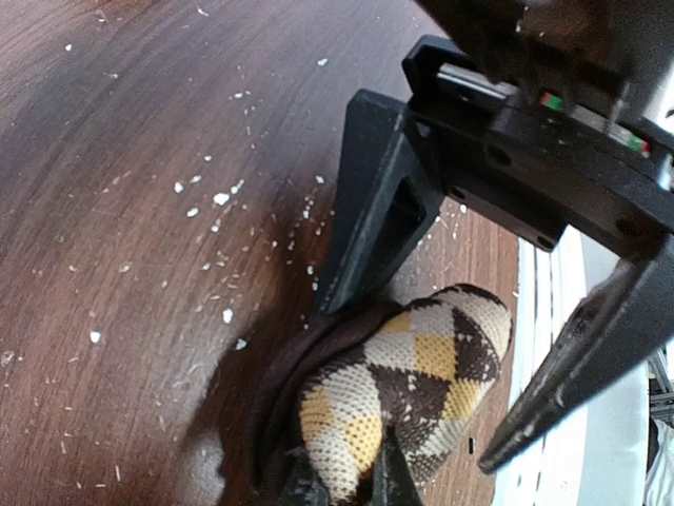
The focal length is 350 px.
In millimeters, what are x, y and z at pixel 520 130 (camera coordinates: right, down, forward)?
(42, -32, 75)

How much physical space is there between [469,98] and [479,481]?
17.6cm

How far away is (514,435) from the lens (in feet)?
0.260

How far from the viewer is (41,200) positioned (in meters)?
0.078

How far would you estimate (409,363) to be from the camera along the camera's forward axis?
0.300ft

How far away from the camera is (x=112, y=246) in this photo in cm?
9.0

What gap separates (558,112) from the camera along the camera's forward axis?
7.2 cm

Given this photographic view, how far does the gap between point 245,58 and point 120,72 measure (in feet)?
0.190

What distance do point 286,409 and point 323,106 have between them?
133 mm

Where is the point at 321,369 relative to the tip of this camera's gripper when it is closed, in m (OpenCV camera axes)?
(-0.007, -0.024, -0.004)

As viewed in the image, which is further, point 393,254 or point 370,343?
point 393,254

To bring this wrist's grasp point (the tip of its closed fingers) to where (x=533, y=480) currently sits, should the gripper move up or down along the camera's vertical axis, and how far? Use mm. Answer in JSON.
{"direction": "down", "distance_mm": 89}

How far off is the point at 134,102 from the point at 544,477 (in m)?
0.307

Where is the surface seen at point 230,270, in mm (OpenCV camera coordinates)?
(-38, 2, 111)

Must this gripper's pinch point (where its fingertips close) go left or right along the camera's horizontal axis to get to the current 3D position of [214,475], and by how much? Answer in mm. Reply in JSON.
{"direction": "left", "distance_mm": 41}

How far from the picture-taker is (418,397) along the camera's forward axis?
0.088m

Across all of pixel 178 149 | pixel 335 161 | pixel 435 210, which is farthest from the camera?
pixel 335 161

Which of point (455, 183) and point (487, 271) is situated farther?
point (487, 271)

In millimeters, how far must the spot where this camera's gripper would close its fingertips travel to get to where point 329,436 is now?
25

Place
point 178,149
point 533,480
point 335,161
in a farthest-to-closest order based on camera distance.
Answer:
1. point 533,480
2. point 335,161
3. point 178,149

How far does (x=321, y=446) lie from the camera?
7.2 cm

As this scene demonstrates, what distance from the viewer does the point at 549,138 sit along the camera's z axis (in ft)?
0.236

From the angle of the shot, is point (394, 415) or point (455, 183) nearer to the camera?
point (394, 415)

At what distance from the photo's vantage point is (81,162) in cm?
8.8

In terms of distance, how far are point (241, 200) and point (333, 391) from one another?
7.3cm

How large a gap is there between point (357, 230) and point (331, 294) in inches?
0.84

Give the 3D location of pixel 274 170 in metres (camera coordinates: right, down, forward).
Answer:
(-0.028, -0.036, 0.132)
